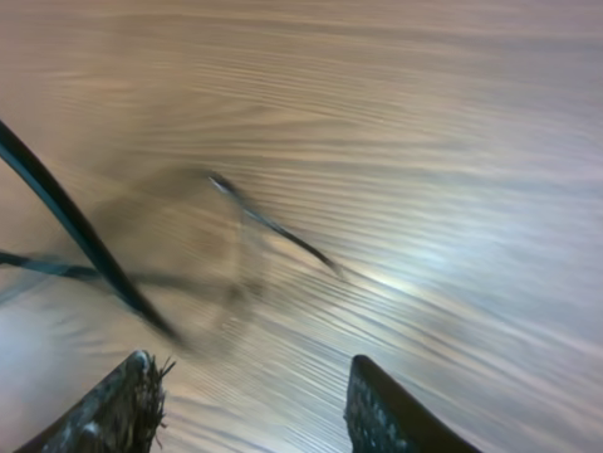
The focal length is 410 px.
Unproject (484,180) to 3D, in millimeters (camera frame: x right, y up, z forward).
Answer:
(140, 36, 330)

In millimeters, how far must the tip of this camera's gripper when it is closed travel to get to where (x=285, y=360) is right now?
273

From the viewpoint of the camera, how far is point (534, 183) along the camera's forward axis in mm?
319

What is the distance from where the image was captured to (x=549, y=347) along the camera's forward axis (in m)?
0.299

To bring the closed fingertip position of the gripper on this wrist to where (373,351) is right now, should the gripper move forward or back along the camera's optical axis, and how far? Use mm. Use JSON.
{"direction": "forward", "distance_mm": 240}

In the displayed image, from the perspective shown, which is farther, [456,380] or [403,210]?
[403,210]

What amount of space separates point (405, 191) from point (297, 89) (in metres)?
0.145

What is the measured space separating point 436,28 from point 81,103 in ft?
1.380

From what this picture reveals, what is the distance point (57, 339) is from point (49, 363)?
28 millimetres

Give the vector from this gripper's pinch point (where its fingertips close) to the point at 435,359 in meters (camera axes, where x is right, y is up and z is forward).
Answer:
(0.110, -0.066, 0.225)

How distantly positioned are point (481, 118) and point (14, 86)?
61.1 cm

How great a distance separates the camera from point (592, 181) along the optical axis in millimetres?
308

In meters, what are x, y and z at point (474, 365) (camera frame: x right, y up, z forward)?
(0.125, -0.101, 0.311)

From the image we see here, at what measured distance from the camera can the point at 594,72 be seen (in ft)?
1.047

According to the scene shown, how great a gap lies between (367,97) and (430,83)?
0.053 meters

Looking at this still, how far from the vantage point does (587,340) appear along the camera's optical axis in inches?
11.54

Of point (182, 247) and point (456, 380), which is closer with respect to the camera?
point (456, 380)

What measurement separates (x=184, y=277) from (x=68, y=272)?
6.49 inches

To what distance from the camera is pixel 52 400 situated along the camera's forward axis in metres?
0.431

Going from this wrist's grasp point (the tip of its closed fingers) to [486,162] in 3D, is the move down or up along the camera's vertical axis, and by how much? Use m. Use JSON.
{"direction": "up", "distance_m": 0.084}

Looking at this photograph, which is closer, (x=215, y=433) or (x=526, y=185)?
(x=526, y=185)

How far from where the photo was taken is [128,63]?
1.569 ft

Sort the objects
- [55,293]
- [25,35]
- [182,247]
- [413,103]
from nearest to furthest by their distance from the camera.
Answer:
[413,103]
[182,247]
[55,293]
[25,35]

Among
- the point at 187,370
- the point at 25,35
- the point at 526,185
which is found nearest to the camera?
the point at 526,185

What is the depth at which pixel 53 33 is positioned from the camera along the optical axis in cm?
54.0

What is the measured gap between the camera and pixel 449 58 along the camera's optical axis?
354mm

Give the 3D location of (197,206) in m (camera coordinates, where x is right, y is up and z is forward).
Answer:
(-0.107, 0.020, 0.410)
